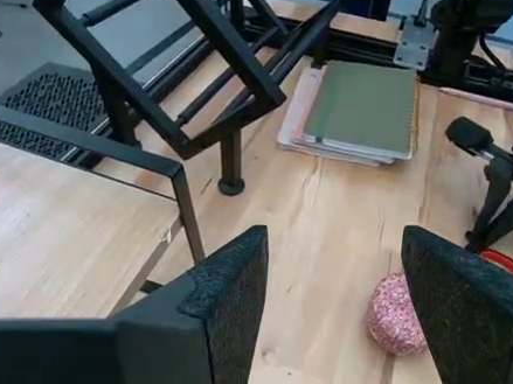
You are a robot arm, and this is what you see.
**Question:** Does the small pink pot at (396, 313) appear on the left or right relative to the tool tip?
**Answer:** right

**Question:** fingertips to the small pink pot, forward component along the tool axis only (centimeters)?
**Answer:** 14.3 centimeters

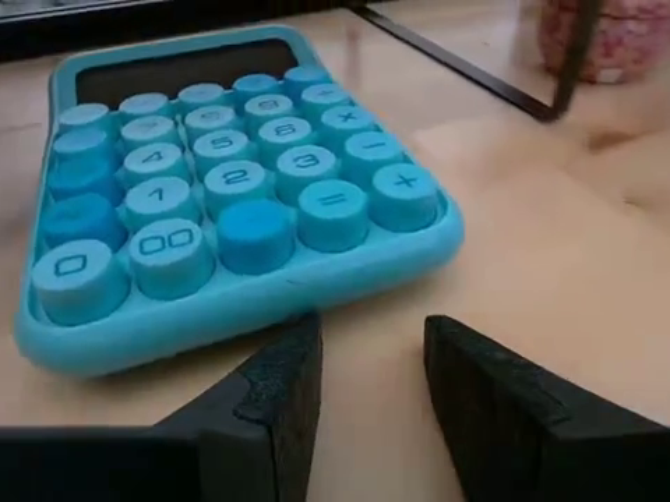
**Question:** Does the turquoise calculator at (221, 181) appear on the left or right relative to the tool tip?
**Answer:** left

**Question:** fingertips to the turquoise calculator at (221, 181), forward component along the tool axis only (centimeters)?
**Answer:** 1.4 centimeters

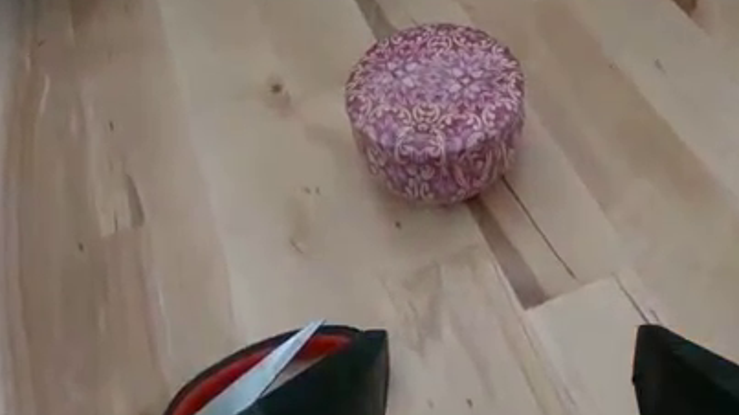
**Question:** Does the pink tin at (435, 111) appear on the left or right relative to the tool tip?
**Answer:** left

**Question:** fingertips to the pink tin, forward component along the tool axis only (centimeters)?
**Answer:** 10.3 centimeters

